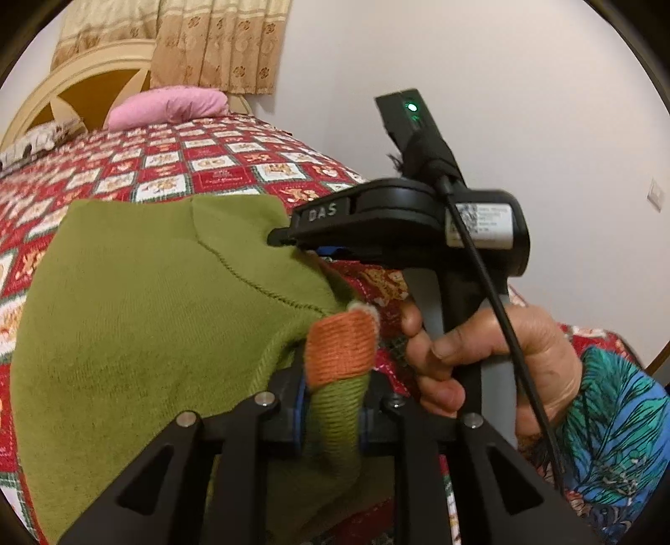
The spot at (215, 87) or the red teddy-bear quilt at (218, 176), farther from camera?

spot at (215, 87)

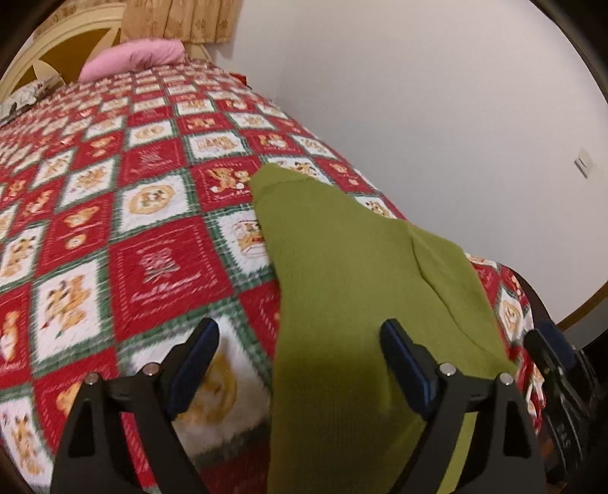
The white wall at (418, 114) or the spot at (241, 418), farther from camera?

white wall at (418, 114)

